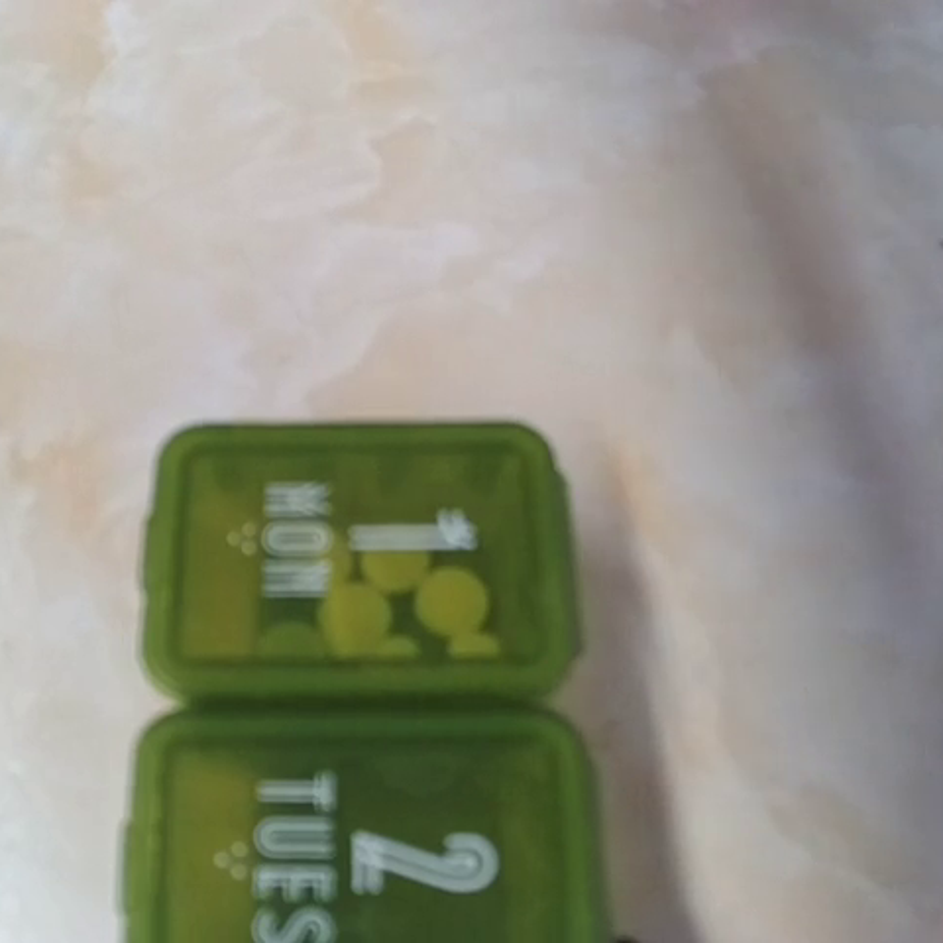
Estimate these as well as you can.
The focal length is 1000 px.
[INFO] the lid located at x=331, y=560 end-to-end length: 4.0 cm
